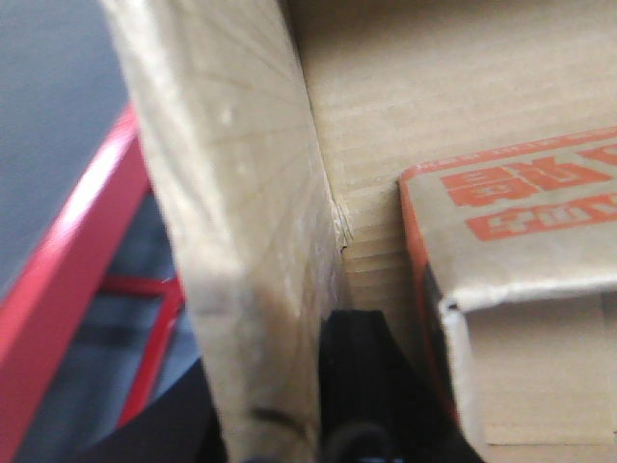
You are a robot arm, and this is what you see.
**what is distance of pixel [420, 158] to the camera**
21.8 centimetres

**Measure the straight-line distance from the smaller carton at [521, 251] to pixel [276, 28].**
8.9 centimetres

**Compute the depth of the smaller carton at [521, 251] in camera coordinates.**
10.0 centimetres

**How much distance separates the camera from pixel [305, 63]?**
21.9 centimetres

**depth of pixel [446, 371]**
9.5 centimetres

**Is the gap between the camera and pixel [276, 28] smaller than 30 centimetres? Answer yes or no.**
Yes

